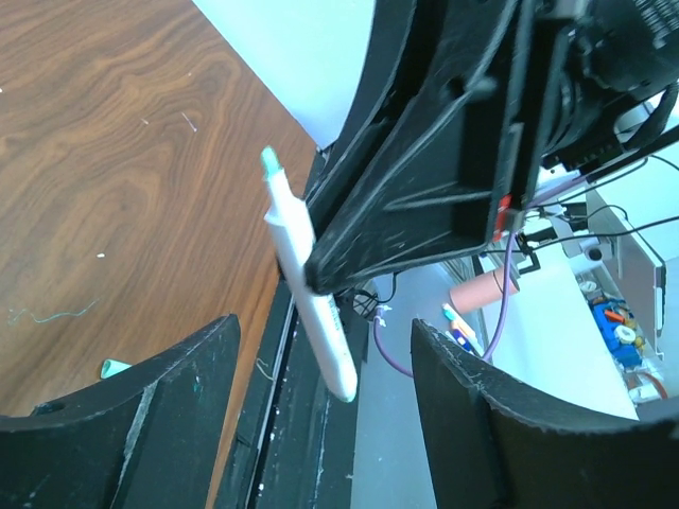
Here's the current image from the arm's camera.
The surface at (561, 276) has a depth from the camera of 281.7 cm.
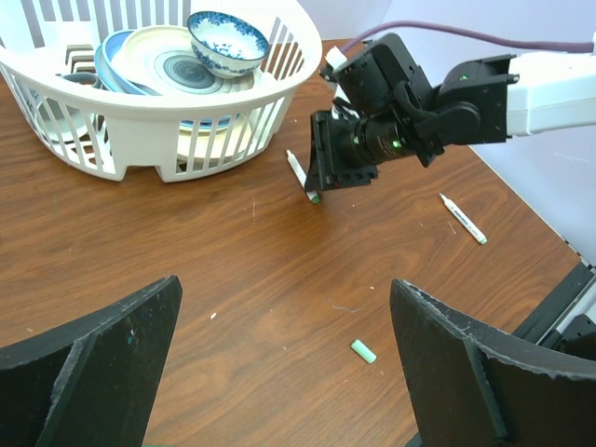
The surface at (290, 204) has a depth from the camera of 53.2 cm.
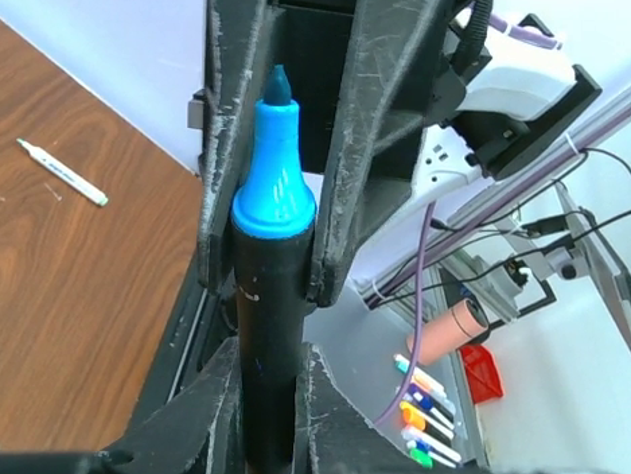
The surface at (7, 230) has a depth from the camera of 48.7 cm.
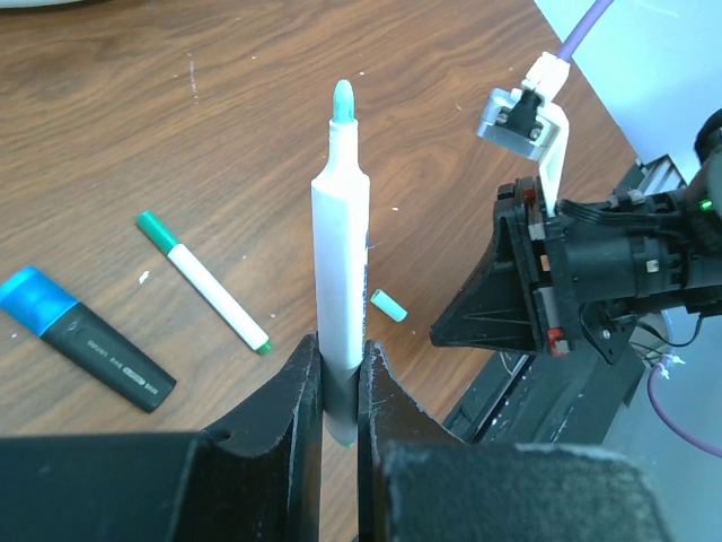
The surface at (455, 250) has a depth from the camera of 41.9 cm.
